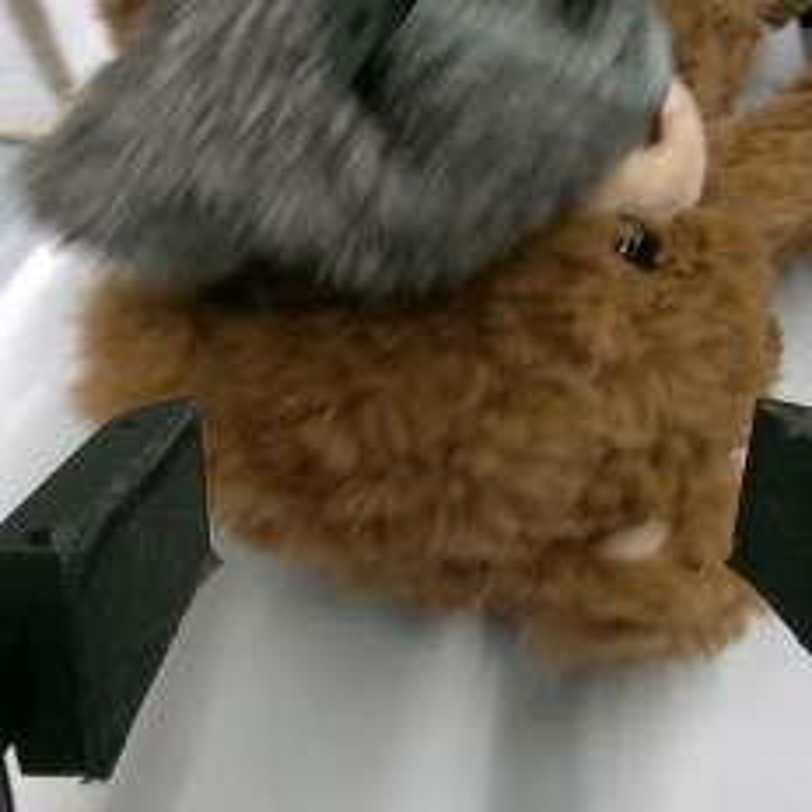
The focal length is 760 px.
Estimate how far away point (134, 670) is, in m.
0.077
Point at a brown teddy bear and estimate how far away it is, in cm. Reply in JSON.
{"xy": [474, 442], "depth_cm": 12.6}
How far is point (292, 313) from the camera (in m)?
0.127
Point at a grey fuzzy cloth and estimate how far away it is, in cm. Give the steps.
Location: (222, 162)
Endpoints: (54, 134), (642, 134)
Span in the image = 642 - 54 = 588 px
Actual span: about 8.4 cm
Distance from the camera = focal length * actual span / span in the image = 760 * 8.4 / 588 = 10.9 cm
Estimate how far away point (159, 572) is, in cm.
8.1
